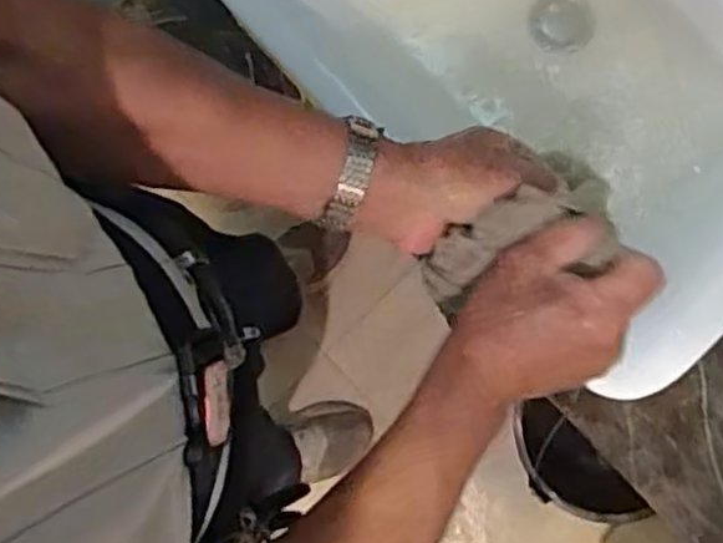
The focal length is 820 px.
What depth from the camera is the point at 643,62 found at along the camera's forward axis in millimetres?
695

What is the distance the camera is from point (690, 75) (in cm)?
67.8

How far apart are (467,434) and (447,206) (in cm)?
13.1

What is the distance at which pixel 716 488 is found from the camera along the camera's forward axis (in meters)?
0.700

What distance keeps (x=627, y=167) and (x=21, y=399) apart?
0.552m

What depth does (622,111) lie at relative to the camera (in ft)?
2.283

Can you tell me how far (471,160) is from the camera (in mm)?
502

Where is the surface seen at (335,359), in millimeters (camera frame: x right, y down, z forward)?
(-39, 133, 1374)

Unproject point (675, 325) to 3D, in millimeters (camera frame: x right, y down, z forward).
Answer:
(243, 39, 636)

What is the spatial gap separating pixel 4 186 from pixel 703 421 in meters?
0.598

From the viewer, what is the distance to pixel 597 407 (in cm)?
71.0

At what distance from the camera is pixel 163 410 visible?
14.89 inches

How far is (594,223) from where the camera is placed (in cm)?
48.5

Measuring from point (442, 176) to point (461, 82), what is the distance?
0.238m

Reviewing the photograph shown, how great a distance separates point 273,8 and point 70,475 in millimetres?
487

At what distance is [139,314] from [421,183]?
0.611ft

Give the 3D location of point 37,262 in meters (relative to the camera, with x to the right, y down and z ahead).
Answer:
(-0.122, -0.006, 0.322)

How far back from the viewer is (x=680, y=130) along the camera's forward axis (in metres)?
0.684
